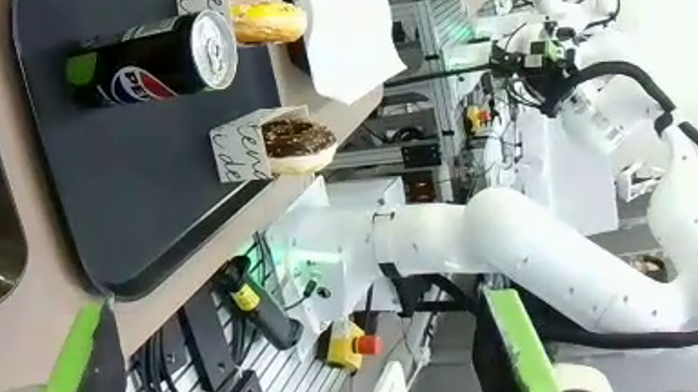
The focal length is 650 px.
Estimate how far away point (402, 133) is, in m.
2.754
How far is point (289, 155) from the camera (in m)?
0.618
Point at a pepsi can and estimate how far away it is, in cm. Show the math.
Location: (173, 57)
Opposite edges: (144, 26), (159, 101)
Span in pixels = sqrt((159 - 144)^2 + (101 - 26)^2) = 76 px
Physical span: about 5.1 cm
Distance = focal length * physical span / span in pixels = 650 * 5.1 / 76 = 43.6 cm
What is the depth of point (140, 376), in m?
0.687
